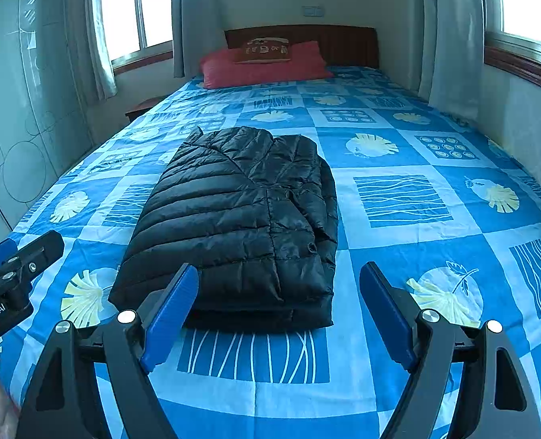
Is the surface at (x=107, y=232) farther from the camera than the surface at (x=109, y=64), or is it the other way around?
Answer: The surface at (x=109, y=64).
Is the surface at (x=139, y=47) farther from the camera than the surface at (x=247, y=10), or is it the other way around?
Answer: The surface at (x=139, y=47).
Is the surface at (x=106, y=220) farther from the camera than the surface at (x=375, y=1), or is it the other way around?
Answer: The surface at (x=375, y=1).
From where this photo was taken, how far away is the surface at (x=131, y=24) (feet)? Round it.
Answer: 5 feet.
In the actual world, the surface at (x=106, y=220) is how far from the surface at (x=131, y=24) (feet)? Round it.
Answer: 7 feet.
